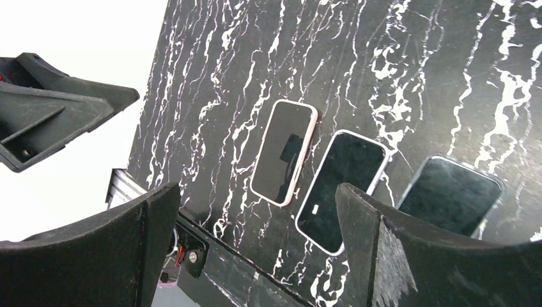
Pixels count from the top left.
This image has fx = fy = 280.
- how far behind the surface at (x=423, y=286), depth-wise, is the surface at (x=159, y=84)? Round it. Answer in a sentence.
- The depth of the surface at (x=159, y=84) exceeds that of the surface at (x=423, y=286) by 0.59 metres.
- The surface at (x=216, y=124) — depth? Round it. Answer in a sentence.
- Relative to the camera, the surface at (x=216, y=124) sits at a depth of 0.52 metres.
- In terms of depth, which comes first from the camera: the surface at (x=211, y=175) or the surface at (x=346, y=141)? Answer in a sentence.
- Looking at the surface at (x=211, y=175) and the surface at (x=346, y=141), what sits nearer the lens is the surface at (x=346, y=141).
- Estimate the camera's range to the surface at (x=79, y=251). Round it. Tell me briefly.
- The depth at the surface at (x=79, y=251) is 0.07 metres.
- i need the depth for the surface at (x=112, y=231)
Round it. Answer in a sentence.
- In camera coordinates, the surface at (x=112, y=231) has a depth of 0.09 metres.
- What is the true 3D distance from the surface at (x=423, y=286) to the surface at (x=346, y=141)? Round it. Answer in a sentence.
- The Euclidean distance from the surface at (x=423, y=286) to the surface at (x=346, y=141) measures 0.29 metres.
